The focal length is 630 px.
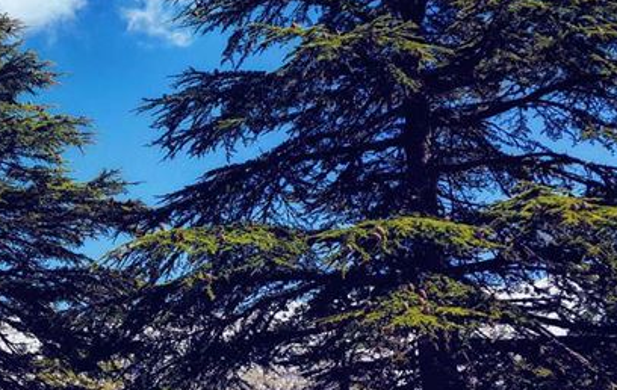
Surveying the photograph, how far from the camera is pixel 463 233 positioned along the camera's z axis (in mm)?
6699

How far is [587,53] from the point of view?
7.59 metres

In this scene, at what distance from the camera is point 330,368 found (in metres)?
8.71

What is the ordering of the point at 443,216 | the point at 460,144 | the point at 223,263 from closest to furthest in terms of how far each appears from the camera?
1. the point at 223,263
2. the point at 443,216
3. the point at 460,144

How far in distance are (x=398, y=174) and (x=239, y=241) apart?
3064 millimetres

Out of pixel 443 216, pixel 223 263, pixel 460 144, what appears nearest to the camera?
pixel 223 263

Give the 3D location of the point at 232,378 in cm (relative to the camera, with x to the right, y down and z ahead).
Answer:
(-101, 236, 830)

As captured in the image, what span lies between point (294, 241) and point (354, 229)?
0.70 meters

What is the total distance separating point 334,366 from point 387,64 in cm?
371

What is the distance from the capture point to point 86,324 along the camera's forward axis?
26.1 ft

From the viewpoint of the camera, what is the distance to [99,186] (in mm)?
11602

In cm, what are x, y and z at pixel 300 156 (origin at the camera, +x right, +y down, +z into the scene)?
(-14, -53, 870)

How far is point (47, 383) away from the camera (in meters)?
10.8

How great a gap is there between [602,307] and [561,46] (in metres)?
2.83

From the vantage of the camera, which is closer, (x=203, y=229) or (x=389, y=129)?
(x=203, y=229)

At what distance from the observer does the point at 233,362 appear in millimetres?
7787

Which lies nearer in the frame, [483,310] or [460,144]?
[483,310]

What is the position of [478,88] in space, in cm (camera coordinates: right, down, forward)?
(223, -145, 898)

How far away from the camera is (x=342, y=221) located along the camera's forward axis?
9.51 meters

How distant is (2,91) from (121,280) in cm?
483

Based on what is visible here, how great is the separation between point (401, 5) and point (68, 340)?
7.70 m

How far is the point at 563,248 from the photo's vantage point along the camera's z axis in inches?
294

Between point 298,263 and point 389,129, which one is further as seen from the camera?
point 389,129
